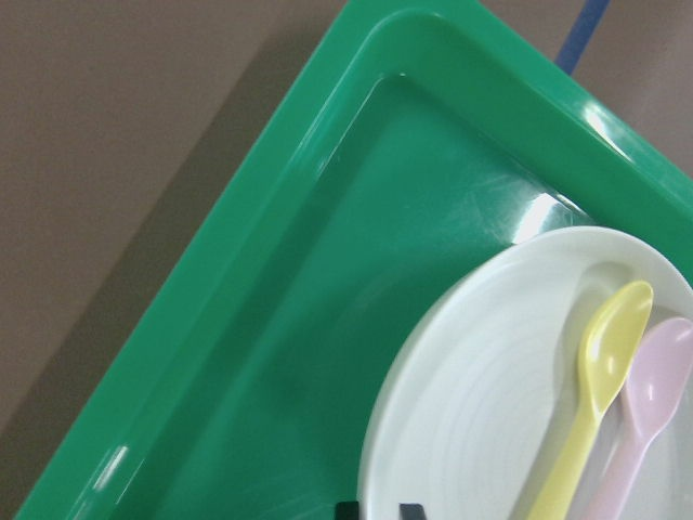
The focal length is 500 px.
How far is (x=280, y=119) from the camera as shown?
15.6cm

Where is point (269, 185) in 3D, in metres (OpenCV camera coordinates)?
(-0.024, -0.024, 0.154)

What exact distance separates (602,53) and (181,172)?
19.6cm

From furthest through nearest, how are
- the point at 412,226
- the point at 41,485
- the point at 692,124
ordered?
1. the point at 692,124
2. the point at 412,226
3. the point at 41,485

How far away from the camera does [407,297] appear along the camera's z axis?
0.20 meters

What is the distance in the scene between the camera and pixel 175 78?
0.594 feet

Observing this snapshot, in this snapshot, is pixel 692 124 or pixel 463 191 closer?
pixel 463 191

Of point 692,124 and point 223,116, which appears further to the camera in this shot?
point 692,124

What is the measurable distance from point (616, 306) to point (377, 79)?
129 mm

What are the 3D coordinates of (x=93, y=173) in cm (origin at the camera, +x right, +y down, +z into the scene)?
(-8.7, -3.1, 17.3)

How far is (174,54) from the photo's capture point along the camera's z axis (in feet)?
0.59

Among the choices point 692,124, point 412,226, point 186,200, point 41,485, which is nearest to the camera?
point 41,485

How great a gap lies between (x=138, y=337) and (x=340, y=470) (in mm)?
94

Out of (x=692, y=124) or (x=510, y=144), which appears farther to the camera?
(x=692, y=124)

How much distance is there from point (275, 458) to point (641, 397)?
0.490 feet

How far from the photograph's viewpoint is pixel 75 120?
17.2cm

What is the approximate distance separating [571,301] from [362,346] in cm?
8.4

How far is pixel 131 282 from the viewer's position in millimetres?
175

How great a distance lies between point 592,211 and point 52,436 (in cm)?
22.6

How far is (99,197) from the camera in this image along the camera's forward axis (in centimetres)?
17.3

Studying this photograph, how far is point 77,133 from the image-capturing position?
17.2 cm

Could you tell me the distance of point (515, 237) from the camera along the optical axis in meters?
0.21

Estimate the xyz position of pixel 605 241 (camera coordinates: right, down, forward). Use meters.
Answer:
(0.098, -0.008, 0.191)
